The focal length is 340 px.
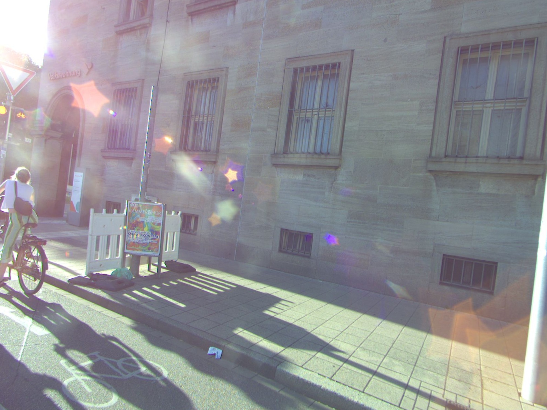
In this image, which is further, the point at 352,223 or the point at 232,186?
the point at 232,186

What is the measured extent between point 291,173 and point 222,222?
223cm

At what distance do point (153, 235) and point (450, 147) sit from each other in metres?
5.59

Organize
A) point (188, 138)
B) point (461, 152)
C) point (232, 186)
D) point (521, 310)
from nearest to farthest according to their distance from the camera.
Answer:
point (521, 310) → point (461, 152) → point (232, 186) → point (188, 138)

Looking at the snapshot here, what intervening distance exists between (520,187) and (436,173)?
126 cm

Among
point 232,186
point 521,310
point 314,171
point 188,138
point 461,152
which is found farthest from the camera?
point 188,138

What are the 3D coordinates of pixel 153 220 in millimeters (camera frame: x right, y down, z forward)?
(-2073, 250, 5749)

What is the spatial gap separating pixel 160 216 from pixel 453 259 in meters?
5.22

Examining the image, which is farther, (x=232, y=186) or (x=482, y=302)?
(x=232, y=186)

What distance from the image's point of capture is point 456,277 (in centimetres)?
609

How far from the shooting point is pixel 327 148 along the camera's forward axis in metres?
7.30

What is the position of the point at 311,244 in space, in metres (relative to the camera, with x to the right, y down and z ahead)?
(0.86, 0.85, 7.56)

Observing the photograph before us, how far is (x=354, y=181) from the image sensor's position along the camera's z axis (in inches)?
276

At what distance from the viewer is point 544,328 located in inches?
208

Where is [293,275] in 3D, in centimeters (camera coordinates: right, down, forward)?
(43, 150, 745)

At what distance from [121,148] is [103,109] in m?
1.54

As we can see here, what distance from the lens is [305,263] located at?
7.38m

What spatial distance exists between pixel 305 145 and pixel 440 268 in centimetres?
381

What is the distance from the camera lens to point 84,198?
11.2 m

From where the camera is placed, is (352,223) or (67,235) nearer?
(352,223)

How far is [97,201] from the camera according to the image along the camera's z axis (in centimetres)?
1135

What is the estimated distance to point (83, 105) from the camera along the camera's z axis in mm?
12218

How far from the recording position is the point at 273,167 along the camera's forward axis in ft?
26.2
